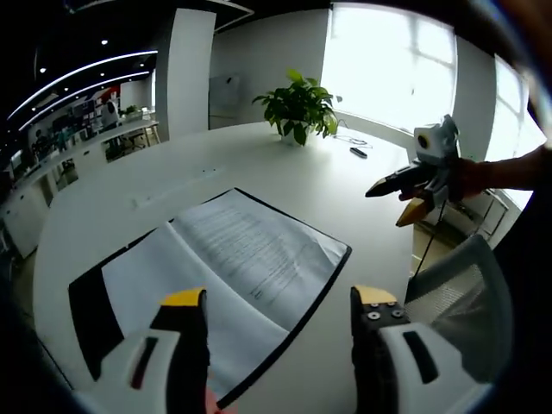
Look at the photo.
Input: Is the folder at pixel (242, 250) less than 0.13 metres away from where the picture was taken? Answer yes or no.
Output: no
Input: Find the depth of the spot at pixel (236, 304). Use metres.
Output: Maybe 0.208 metres.
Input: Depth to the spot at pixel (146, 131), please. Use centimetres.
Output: It's roughly 264.4 centimetres from the lens.
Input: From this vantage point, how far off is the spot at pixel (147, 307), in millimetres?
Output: It's 178 millimetres away.
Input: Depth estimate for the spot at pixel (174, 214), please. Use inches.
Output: Depth: 14.0 inches.
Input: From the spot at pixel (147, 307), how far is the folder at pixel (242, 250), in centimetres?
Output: Approximately 18.2 centimetres.
